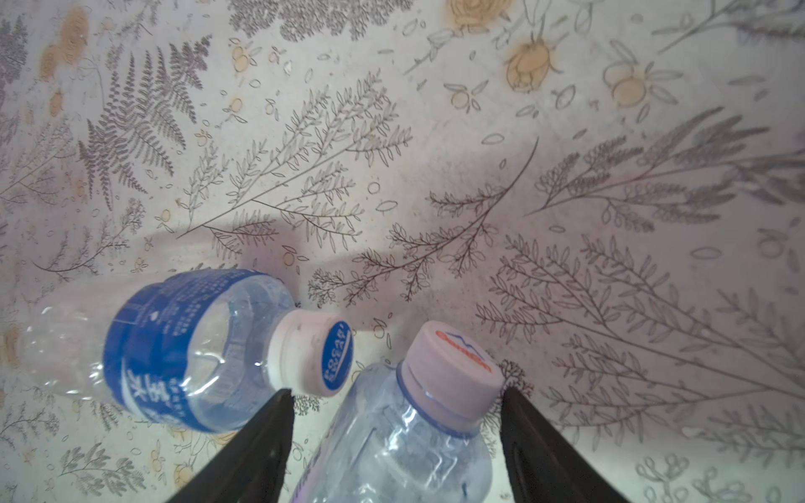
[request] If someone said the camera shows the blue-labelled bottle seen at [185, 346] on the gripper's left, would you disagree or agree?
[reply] Agree
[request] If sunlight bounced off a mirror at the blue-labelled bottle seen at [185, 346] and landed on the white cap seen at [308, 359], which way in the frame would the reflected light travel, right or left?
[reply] Right
